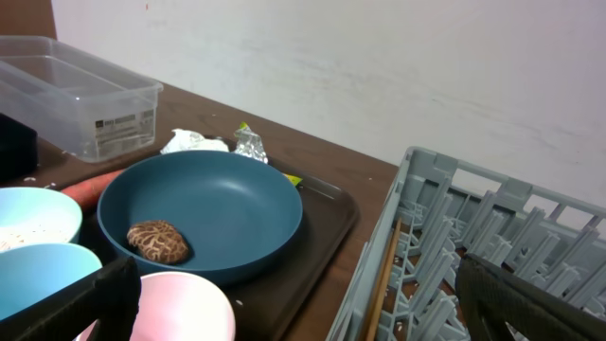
the thin wooden stick seen at [371, 322] left/right from fingers: Right by 59mm
the pink-inside cup seen at [186, 313] in-plane fingertip correction: Left by 65mm, down by 77mm
the light-blue cup seen at [41, 266] horizontal side vs hand: Left
the thin wooden stick seen at [371, 322] up/down from approach axis (gripper frame): Down by 151mm
distance from camera to the pink-inside cup seen at [186, 313]: 175mm
